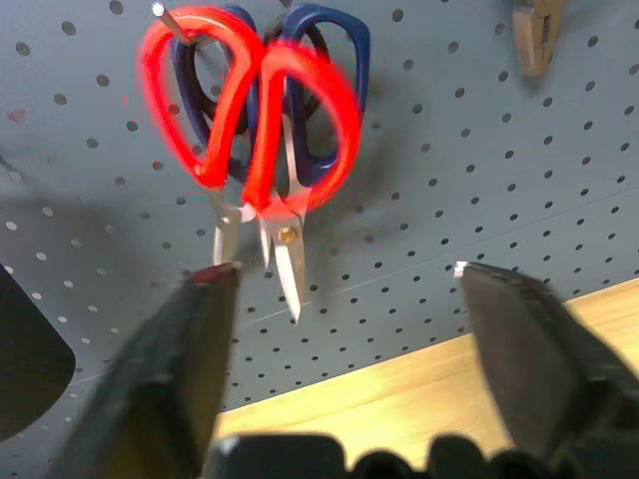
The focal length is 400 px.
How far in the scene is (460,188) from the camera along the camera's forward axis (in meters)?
0.245

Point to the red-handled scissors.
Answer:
(265, 142)

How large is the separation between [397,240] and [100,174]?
183 millimetres

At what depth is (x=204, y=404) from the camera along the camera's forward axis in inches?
2.94

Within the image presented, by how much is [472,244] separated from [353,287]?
8.8 cm

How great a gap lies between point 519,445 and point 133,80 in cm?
20.8

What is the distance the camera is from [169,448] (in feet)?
0.222

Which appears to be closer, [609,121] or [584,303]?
[609,121]

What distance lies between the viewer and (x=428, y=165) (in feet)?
0.766

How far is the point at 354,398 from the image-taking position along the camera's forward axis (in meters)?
0.324

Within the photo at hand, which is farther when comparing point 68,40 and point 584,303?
point 584,303

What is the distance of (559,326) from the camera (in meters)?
0.072

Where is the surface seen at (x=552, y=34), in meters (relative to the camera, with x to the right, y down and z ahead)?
(0.111, -0.099, 0.184)

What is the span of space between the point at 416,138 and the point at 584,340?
172mm

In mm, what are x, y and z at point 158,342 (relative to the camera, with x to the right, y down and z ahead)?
(-28, 18, 69)

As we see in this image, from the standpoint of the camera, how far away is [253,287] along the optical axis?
0.275m

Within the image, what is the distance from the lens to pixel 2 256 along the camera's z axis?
242mm
